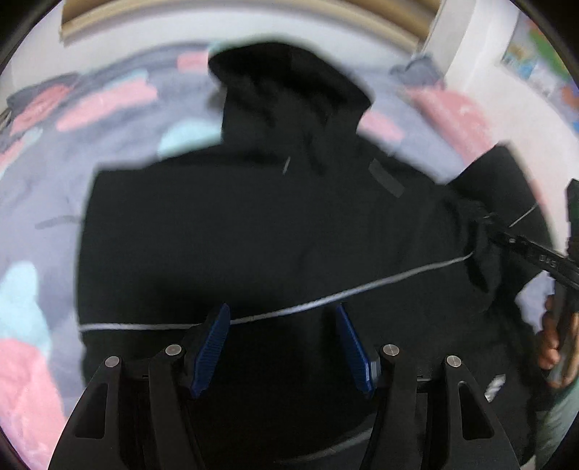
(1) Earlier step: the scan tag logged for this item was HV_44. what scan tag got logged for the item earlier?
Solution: The scan tag logged earlier was HV_44.
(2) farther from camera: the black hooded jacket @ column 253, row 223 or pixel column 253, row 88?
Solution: pixel column 253, row 88
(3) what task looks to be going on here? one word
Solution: Folding
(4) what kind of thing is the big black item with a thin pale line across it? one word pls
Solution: Garment
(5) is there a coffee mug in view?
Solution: No, there's no coffee mug in view.
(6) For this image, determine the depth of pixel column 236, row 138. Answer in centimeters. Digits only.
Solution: 20.5
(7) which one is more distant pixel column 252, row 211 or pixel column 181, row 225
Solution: pixel column 252, row 211
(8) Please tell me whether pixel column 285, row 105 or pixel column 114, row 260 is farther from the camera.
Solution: pixel column 285, row 105
